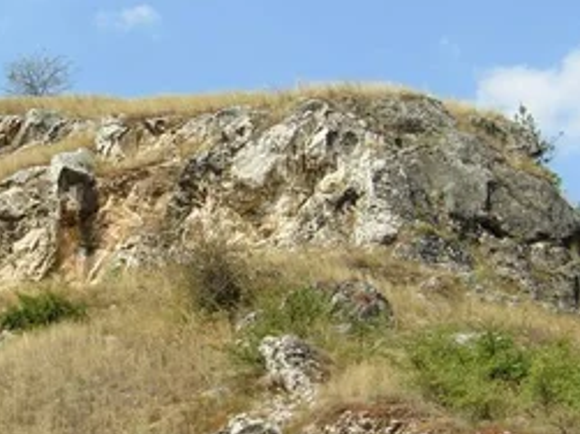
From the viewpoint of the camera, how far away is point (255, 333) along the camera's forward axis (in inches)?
736

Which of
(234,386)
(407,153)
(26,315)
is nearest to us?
(234,386)

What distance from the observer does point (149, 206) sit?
26081 millimetres

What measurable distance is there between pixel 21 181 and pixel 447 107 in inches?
417

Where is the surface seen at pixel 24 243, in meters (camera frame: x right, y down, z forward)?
(-5.78, 0.58, 25.21)

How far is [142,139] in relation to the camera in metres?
28.6

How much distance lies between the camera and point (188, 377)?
18425 mm

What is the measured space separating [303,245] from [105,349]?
5.62m

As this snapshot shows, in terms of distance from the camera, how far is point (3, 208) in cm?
2567

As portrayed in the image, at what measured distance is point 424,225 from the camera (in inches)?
955

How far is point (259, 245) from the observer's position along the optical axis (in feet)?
80.9

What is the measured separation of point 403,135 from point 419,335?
977 centimetres

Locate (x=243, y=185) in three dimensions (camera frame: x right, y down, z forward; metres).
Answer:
(-1.01, -0.68, 25.70)

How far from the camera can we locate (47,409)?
17.8 m

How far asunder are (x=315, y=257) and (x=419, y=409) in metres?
8.60

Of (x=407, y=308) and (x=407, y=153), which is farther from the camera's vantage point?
(x=407, y=153)

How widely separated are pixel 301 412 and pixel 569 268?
438 inches

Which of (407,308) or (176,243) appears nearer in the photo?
(407,308)

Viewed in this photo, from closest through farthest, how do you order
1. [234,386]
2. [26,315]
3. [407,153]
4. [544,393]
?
[544,393] < [234,386] < [26,315] < [407,153]

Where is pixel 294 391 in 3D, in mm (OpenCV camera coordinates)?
(56, 2426, 16486)

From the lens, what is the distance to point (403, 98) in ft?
92.1

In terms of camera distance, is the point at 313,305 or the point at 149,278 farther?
the point at 149,278

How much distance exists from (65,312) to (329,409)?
808 cm
